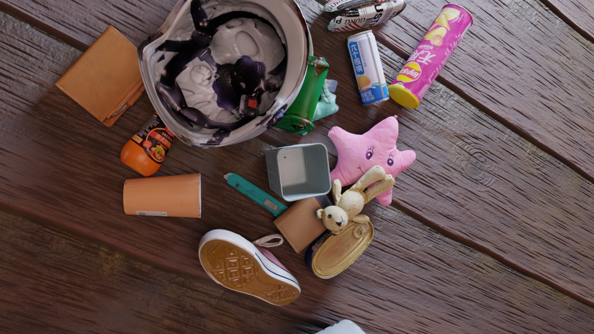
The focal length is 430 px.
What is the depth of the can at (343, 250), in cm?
83.9
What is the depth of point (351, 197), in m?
0.752
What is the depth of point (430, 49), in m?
0.816
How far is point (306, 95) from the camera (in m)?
0.688
